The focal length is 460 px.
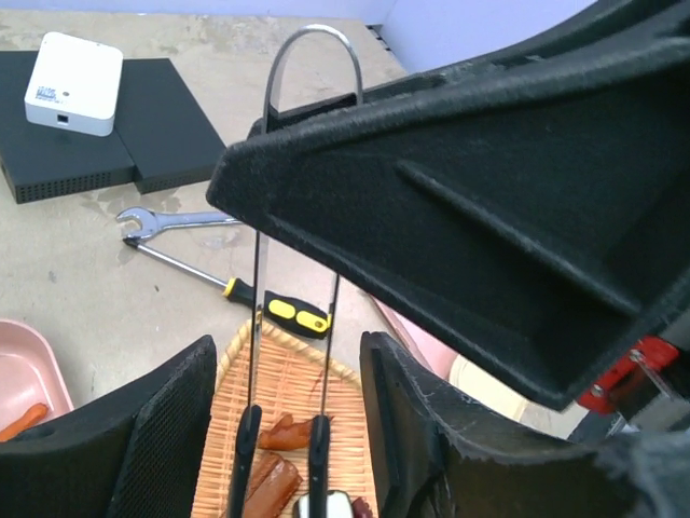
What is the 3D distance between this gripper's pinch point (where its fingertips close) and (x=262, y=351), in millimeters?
236

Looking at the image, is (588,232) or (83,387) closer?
(588,232)

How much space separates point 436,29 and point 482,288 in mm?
841

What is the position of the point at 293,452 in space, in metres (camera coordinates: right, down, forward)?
(-0.041, 0.153, 0.363)

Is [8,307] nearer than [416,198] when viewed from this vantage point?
No

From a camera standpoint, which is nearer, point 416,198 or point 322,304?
point 416,198

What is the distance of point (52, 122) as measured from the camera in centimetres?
39.4

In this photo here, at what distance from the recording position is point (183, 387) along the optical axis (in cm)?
9.8

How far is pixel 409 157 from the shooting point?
8.2 cm

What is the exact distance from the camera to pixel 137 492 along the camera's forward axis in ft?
0.206

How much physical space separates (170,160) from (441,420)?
0.422 meters

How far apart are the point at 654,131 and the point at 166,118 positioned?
469 millimetres

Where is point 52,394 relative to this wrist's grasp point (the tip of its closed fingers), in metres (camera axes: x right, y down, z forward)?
(-0.186, 0.068, 0.159)

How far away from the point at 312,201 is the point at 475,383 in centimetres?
43.1

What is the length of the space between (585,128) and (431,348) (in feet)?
1.401

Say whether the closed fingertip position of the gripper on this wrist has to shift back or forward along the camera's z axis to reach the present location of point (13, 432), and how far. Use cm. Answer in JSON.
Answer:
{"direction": "forward", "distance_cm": 13.1}

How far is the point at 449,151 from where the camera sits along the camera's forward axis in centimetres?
8.1

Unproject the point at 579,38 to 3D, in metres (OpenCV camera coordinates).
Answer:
(0.048, -0.045, 0.096)

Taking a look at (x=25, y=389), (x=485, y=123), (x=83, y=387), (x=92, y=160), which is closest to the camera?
(x=485, y=123)

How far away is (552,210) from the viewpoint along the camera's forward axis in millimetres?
85

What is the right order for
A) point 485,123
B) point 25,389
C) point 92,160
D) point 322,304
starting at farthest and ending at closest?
1. point 322,304
2. point 92,160
3. point 25,389
4. point 485,123

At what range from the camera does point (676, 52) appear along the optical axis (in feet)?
0.216

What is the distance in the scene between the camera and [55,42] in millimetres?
420

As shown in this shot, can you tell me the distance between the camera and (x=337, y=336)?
451 millimetres

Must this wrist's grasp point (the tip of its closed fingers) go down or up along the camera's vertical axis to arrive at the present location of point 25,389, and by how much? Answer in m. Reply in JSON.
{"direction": "down", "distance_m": 0.064}

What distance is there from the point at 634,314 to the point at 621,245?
0.53 inches

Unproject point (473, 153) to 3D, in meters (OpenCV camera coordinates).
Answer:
(0.022, -0.018, 0.081)
